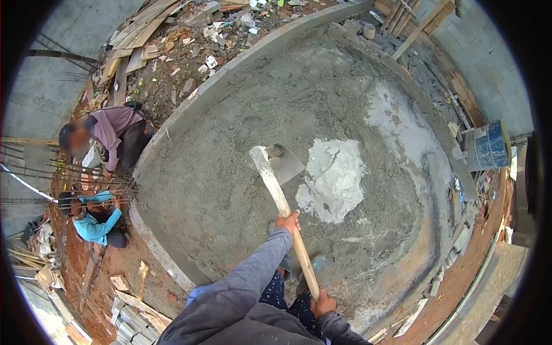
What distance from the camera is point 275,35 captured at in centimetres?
113.8

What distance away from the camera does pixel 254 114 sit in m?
1.262

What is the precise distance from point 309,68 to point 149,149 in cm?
155.3

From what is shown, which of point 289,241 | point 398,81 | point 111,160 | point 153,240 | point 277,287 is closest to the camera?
point 289,241

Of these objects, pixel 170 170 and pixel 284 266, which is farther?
pixel 170 170

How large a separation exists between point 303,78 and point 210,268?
1785mm

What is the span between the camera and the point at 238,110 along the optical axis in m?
1.347

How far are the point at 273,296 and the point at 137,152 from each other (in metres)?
1.420

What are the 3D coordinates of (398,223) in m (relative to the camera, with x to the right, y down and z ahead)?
(1.019, 0.364, 1.097)

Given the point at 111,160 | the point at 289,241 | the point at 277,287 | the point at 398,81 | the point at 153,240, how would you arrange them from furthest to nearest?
the point at 398,81 > the point at 153,240 > the point at 111,160 > the point at 277,287 > the point at 289,241

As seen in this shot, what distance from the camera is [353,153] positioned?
1181 millimetres

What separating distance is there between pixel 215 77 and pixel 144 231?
133.7 centimetres

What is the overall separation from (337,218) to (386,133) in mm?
920

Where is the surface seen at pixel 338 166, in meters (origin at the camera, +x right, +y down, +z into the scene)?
(0.413, -0.066, 1.019)

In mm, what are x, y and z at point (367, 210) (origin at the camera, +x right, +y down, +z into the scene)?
(688, 233, 1098)

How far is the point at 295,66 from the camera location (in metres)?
1.351

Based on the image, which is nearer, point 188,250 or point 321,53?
point 188,250

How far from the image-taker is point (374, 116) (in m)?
1.336

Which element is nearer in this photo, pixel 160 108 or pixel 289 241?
pixel 289 241

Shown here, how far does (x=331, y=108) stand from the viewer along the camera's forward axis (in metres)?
1.264

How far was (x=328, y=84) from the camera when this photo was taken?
1329 mm

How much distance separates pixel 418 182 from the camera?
1.293m

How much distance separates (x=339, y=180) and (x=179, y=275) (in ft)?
4.409
